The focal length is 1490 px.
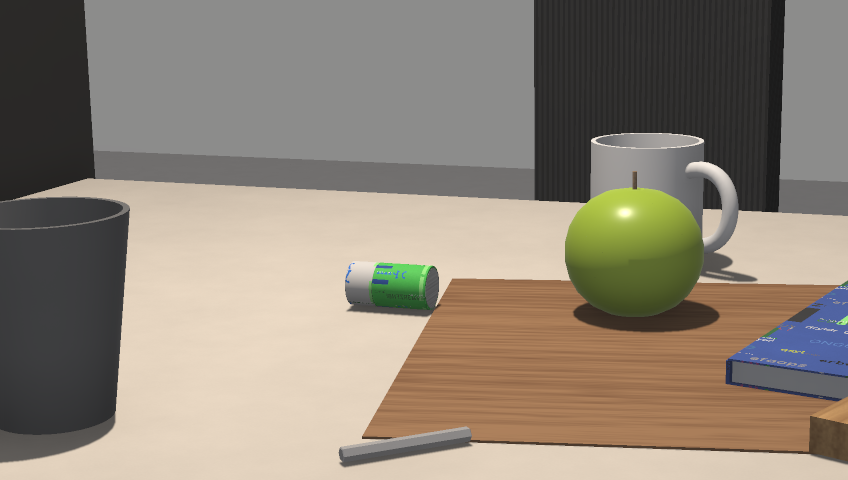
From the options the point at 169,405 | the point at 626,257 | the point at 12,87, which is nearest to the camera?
the point at 169,405

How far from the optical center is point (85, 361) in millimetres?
668

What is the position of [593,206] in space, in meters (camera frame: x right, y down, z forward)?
(0.095, -0.019, 0.834)

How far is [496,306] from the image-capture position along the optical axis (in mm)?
878

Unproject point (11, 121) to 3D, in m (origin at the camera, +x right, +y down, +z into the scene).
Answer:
(-0.348, -0.100, 1.259)

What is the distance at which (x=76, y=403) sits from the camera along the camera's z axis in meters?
0.671

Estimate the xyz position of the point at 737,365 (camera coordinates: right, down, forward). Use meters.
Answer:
(0.151, 0.060, 0.720)

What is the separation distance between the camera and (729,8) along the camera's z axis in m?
2.199

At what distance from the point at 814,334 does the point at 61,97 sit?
0.788 meters

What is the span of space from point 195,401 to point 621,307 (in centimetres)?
24.9

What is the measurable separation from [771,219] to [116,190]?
1.837 feet

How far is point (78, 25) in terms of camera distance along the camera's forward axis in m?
1.343

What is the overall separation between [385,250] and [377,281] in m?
0.174

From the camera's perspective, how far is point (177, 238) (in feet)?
3.593

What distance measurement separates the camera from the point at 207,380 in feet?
2.452

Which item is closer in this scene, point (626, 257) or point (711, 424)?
point (711, 424)

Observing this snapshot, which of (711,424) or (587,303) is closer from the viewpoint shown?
(711,424)

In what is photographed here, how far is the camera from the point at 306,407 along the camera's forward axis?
2.304 ft

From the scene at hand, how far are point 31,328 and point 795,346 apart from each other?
365 millimetres

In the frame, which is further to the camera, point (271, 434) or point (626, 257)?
point (626, 257)

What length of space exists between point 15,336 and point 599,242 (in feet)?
1.057

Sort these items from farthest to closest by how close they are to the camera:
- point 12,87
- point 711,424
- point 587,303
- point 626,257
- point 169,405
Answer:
point 12,87 > point 587,303 > point 626,257 > point 169,405 > point 711,424

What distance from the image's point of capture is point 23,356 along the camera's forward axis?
658 mm
